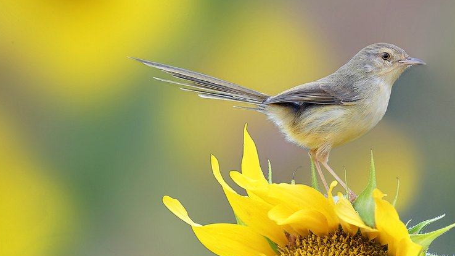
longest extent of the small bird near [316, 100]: 13.0cm
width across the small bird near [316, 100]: 4.6cm
